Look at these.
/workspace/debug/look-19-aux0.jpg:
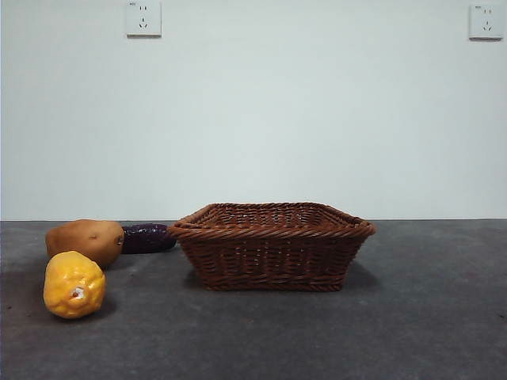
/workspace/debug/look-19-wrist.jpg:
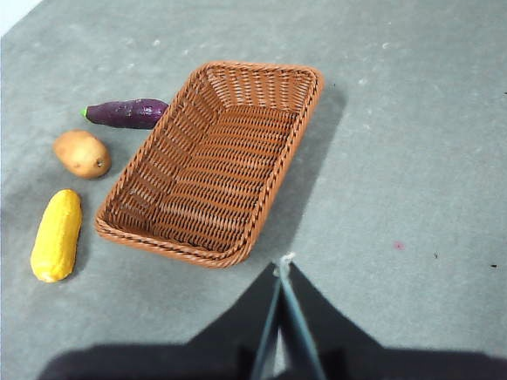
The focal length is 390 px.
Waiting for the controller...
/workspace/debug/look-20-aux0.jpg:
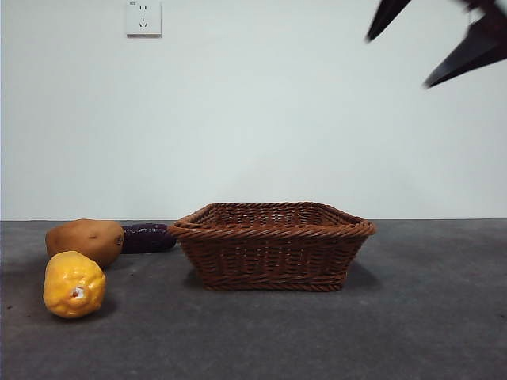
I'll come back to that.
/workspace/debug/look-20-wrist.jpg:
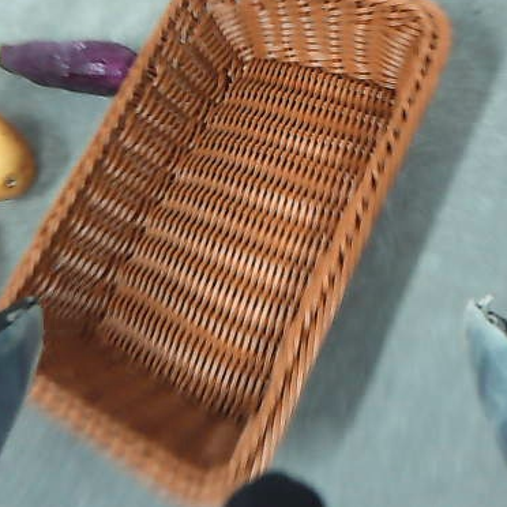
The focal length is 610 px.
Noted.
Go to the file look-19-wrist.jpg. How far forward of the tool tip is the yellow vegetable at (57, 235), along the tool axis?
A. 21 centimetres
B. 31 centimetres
B
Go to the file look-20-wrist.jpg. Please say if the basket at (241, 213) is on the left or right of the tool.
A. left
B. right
A
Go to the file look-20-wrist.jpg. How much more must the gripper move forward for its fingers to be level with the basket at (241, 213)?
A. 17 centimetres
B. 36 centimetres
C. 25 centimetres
C
